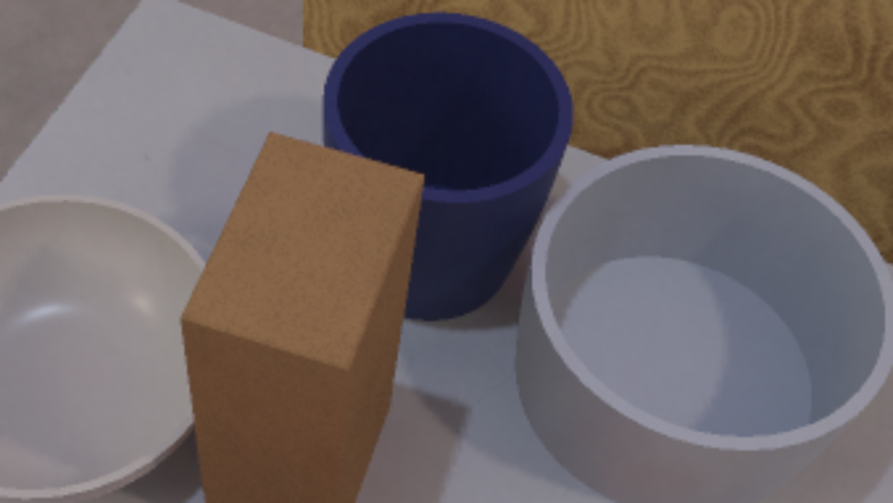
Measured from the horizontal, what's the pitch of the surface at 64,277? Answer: Roughly 40°.
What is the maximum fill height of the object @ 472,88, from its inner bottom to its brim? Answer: Roughly 8 cm.
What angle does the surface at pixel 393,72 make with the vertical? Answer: Roughly 3°.
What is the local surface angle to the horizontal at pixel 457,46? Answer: Roughly 88°.
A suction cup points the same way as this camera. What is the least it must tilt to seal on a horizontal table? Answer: Roughly 36°.
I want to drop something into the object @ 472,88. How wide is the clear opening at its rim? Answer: Roughly 8 cm.
